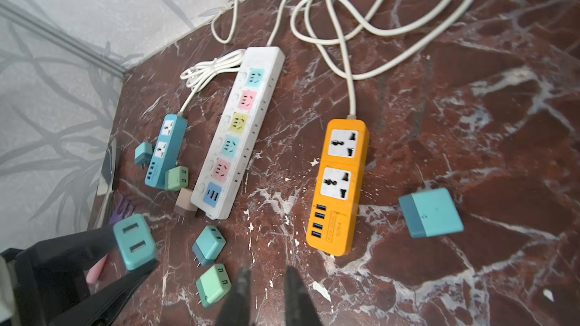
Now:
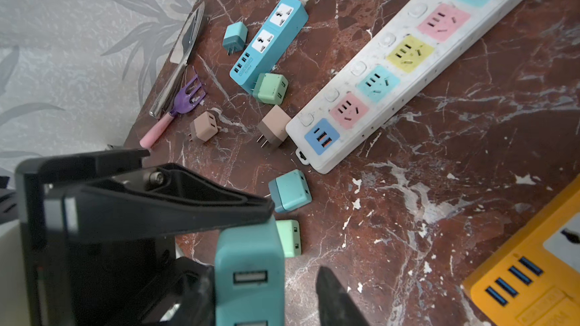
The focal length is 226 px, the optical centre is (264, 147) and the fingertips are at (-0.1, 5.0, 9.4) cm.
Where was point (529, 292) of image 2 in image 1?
[325, 222]
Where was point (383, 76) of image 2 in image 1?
[231, 140]
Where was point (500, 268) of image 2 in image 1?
[312, 217]
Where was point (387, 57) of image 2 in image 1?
[229, 128]
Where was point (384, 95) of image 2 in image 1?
[235, 151]
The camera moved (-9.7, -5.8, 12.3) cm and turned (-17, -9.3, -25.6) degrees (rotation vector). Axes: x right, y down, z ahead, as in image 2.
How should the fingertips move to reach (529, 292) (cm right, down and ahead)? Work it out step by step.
Match in image 1: (325, 222)
Lens distortion: small
With the camera's turn undone = (325, 222) rotated by (17, 9.3, 25.6) degrees = (336, 182)
Shift in x = 336 - 529 = -193 px
Pixels from centre = 336 - 264 = 72 px
Depth = (focal length * move right - pixels from centre * move ahead) / shift = (226 * (-9.7) - 72 * 12.3) / (-193) = (-2192.2 - 885.6) / (-193) = -3077.8 / (-193) = 15.9 cm
Right of the camera ≈ 18.8 cm
Down from the camera ≈ 9.5 cm
Offset = (right, down, depth) - fingertips = (18.8, 9.5, 15.9) - (-0.1, 5.0, 9.4) = (18.9, 4.5, 6.5) cm
Would closing now pinch that exact spot? no
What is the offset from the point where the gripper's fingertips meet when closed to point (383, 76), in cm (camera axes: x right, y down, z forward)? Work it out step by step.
Match in image 1: (231, 140)
Lens distortion: small
With the camera's turn undone = (231, 140) rotated by (17, 9.3, 25.6) degrees = (288, 66)
Shift in x = 288 - 383 = -95 px
Pixels from centre = 288 - 264 = 24 px
Depth = (focal length * move right - pixels from centre * move ahead) / shift = (226 * (-9.7) - 24 * 12.3) / (-95) = (-2192.2 - 295.2) / (-95) = -2487.4 / (-95) = 26.2 cm
Right of the camera ≈ 13.9 cm
Down from the camera ≈ -7.7 cm
Offset = (right, down, depth) - fingertips = (13.9, -7.7, 26.2) - (-0.1, 5.0, 9.4) = (14.0, -12.7, 16.8) cm
Would closing now pinch that exact spot? no
